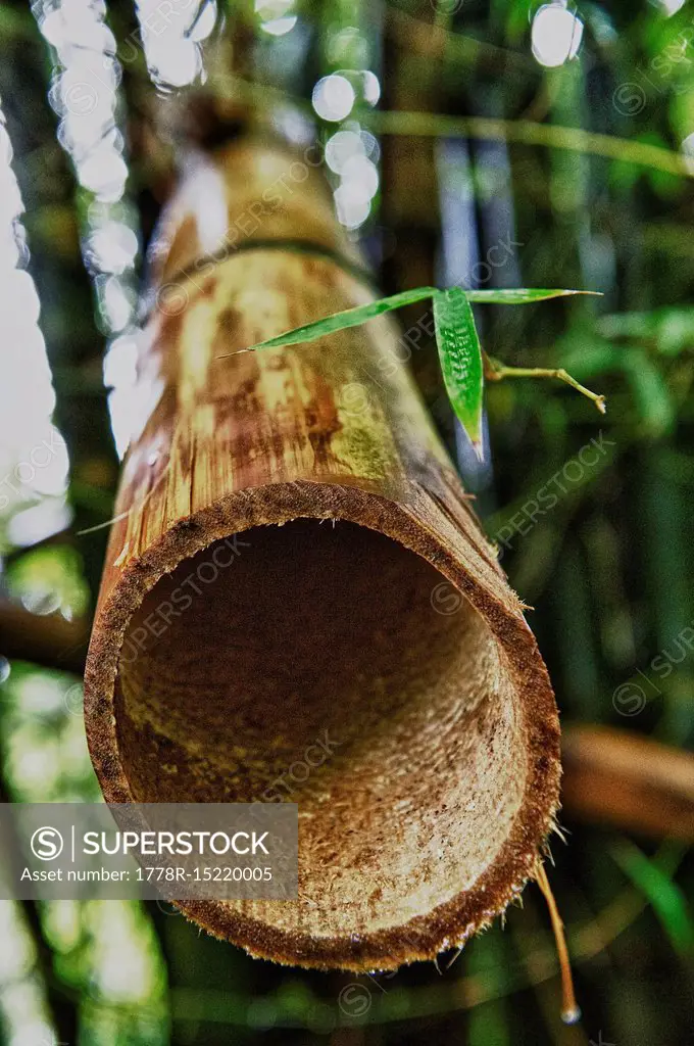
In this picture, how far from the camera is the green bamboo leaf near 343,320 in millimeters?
264 millimetres.

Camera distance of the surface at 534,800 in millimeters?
254 millimetres.

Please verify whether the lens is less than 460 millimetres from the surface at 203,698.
Yes.

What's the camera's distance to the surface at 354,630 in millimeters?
309 millimetres.

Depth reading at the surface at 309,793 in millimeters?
289 millimetres.

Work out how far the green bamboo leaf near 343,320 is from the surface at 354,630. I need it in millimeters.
85 millimetres.

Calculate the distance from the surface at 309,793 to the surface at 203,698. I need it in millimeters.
34 millimetres.

